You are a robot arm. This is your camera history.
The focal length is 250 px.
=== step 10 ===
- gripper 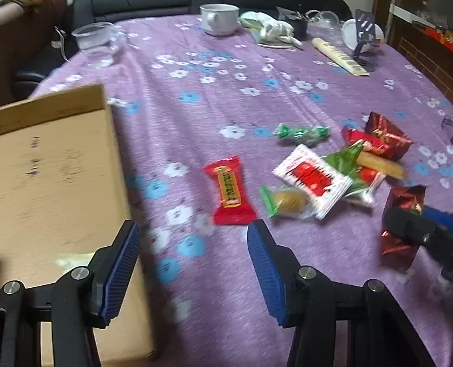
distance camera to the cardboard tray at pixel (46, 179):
197 mm
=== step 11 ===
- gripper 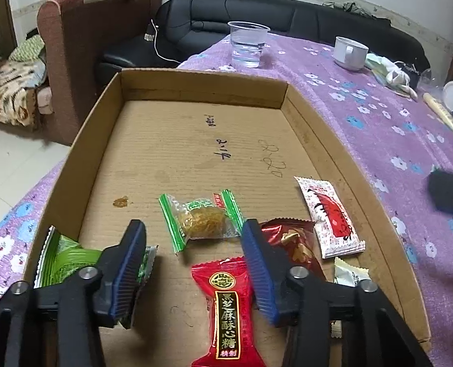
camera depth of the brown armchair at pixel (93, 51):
1017 mm
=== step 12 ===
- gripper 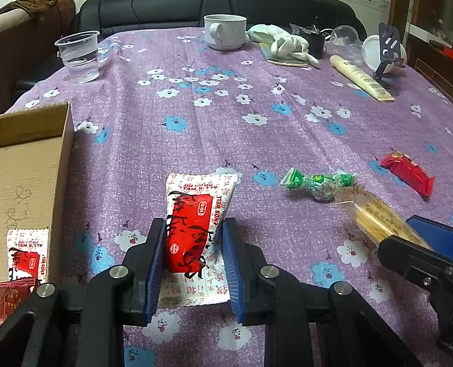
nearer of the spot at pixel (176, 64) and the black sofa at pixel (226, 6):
the spot at pixel (176, 64)
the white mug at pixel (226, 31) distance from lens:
398 mm
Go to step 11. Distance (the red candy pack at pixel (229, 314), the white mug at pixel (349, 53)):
555 mm
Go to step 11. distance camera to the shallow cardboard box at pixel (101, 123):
192 mm
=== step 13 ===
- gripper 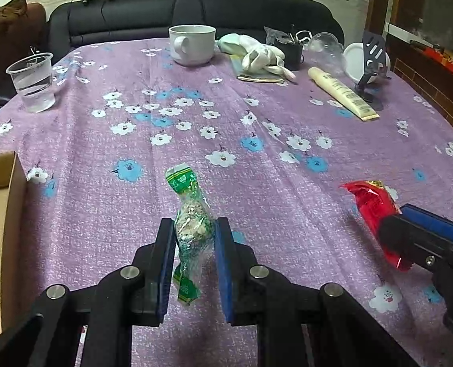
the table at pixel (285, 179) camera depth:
217 mm
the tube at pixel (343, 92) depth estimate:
344 mm
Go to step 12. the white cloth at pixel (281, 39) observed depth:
390 mm
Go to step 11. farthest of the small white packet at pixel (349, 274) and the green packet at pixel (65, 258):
the small white packet
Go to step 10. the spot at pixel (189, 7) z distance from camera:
1158 mm
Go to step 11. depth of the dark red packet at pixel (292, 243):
125 mm
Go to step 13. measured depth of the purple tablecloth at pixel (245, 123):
274 mm
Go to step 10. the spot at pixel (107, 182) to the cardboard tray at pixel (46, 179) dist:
69 mm
